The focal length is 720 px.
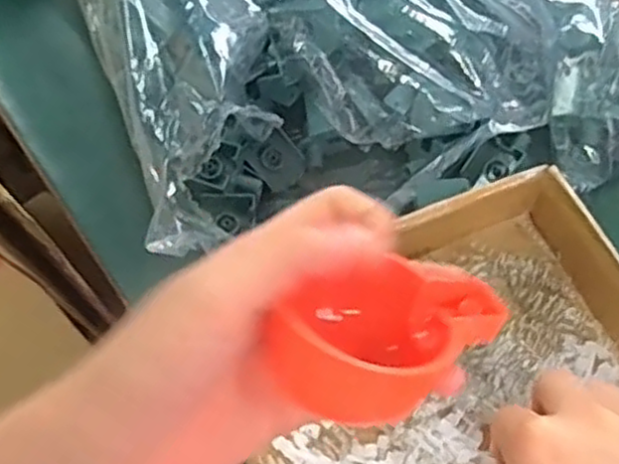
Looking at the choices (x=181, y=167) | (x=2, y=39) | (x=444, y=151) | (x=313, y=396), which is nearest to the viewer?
(x=313, y=396)

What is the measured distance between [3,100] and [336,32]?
23.2 cm

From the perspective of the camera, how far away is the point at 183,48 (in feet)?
1.207

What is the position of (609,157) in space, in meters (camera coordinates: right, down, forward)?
(0.169, -0.041, 0.391)

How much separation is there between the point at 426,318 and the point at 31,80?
34.8 centimetres

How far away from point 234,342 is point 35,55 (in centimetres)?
36.1

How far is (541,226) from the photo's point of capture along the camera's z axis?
378 mm

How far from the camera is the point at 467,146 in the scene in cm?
40.2

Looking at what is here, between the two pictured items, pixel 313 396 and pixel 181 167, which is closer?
pixel 313 396

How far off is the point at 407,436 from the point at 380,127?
17.3 cm

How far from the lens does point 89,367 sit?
0.763ft

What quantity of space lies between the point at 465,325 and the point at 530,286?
0.129 metres

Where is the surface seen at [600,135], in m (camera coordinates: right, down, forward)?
(0.163, -0.053, 0.391)

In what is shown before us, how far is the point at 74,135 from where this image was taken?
46.2 cm

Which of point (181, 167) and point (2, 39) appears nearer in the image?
point (181, 167)

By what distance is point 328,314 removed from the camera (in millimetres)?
252

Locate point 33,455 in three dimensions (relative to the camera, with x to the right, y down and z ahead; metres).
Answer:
(-0.087, 0.072, 0.235)

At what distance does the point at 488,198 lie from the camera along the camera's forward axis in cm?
35.9

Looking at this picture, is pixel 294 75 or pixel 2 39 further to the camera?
pixel 2 39

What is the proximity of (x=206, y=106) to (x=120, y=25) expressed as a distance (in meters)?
0.078

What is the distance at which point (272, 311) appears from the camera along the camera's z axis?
0.219 meters

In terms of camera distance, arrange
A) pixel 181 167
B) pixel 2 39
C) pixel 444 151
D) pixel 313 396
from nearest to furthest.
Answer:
pixel 313 396 < pixel 181 167 < pixel 444 151 < pixel 2 39

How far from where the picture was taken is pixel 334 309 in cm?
25.3
